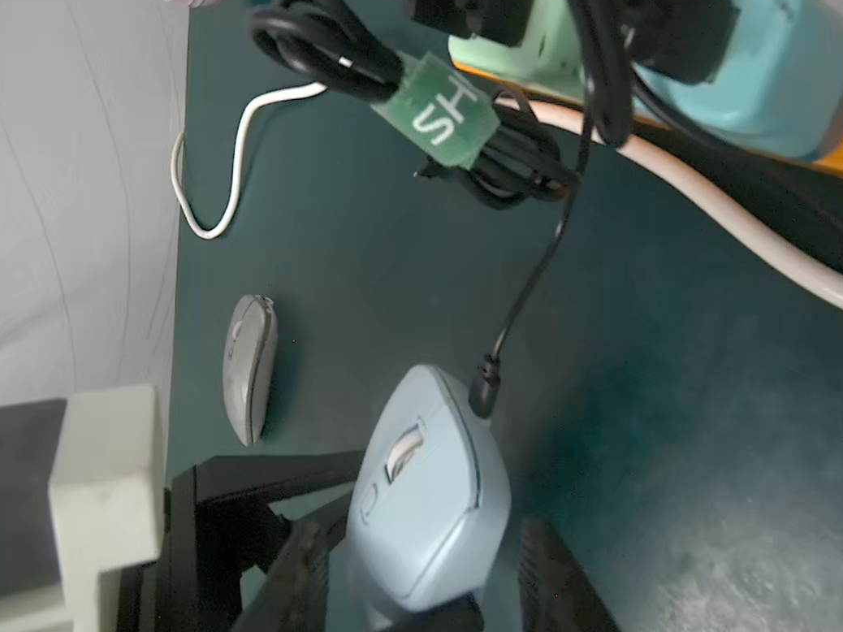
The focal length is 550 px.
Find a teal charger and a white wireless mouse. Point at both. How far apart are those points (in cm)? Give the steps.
Teal charger: pixel (782, 90), depth ≈ 10.2 cm
White wireless mouse: pixel (252, 327), depth ≈ 41.2 cm
Offset across the image ≈ 20.7 cm
Depth offset = 41.2 − 10.2 = 31.0 cm
Total distance = √(offset across the image² + depth offset²) = √(20.7² + 31.0²) = 37.3 cm
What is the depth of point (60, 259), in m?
0.621
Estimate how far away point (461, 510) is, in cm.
15.6
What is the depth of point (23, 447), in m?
0.127
